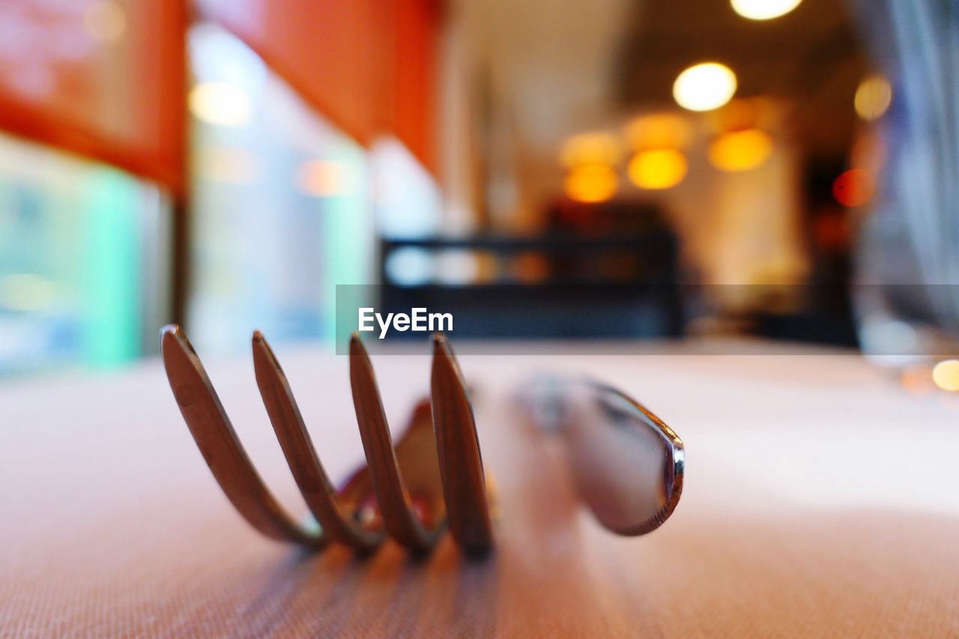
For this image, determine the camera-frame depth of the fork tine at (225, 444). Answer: 51 mm
